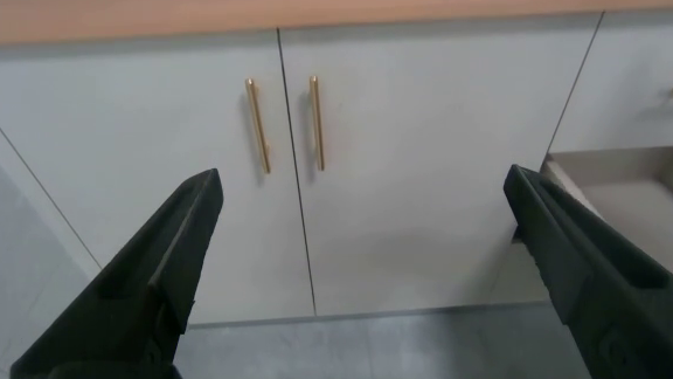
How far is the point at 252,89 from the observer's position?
461mm

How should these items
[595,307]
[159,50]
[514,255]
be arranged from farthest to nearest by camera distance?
1. [514,255]
2. [159,50]
3. [595,307]

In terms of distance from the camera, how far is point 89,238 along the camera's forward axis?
0.639m

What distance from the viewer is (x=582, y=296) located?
0.279 ft

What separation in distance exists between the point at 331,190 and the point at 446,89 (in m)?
0.232

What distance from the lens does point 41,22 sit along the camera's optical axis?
0.413 meters

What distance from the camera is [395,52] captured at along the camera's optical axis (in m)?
0.471

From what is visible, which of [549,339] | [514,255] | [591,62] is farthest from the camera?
[549,339]

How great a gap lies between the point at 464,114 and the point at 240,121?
0.312 metres

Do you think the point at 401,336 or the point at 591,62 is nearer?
the point at 591,62

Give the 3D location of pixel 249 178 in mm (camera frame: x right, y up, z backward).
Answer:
(-133, 17, -586)

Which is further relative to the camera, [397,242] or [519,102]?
[397,242]

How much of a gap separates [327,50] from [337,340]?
2.359ft

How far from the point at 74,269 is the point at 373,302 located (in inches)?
23.20

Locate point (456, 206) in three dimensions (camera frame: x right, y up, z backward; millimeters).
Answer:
(210, -30, -665)

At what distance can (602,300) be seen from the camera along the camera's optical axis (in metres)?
0.078

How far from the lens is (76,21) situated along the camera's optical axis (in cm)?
41.4

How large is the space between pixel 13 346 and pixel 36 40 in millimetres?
427

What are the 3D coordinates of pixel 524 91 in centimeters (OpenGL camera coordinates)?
(25.9, 13.4, -52.4)

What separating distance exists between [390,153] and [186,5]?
330mm

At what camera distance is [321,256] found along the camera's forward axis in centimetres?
72.8

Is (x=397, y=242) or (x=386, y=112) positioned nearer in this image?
(x=386, y=112)

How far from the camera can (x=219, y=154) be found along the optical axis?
1.809 feet
